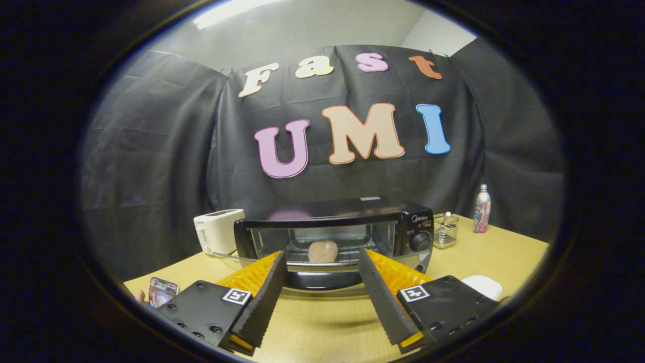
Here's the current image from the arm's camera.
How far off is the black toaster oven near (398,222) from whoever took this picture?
22.5 centimeters
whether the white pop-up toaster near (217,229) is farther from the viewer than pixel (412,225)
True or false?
true
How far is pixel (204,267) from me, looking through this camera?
34.8 centimeters
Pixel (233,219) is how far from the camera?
53.5 centimeters
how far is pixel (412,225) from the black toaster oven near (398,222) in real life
2.3 centimeters
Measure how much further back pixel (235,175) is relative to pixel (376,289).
69.8 centimeters
